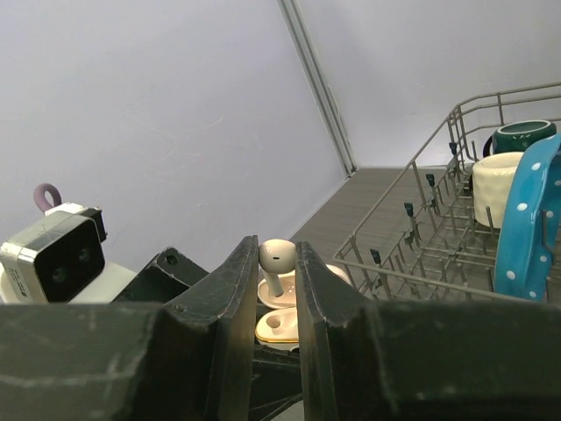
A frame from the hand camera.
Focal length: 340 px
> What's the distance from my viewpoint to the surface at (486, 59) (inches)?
Depth: 23.5 inches.
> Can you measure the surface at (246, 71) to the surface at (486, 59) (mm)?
Around 462 millimetres, point to point.
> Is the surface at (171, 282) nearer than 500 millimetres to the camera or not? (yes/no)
Yes.
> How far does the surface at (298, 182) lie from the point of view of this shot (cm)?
Looks like 87.7 centimetres.
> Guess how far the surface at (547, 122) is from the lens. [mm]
It's roughly 513 millimetres from the lens.
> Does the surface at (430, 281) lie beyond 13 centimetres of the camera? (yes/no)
Yes.
